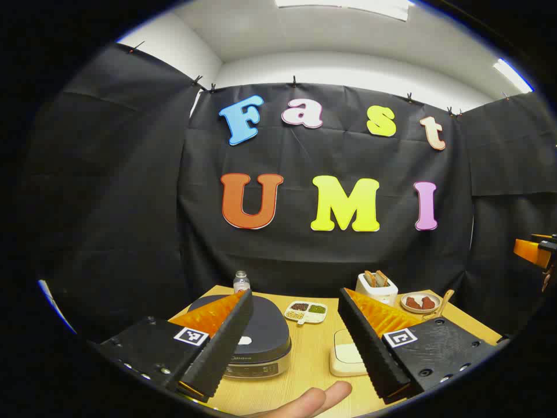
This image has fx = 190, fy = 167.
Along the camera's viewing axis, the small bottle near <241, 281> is 62.5 centimetres out.
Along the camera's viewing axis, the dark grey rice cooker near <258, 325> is 35.0 centimetres out.
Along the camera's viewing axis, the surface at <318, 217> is 82.8 centimetres out.
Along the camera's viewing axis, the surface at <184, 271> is 90.0 centimetres out.
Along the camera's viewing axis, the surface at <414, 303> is 52.0 centimetres out.
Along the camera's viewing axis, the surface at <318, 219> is 82.6 centimetres out.
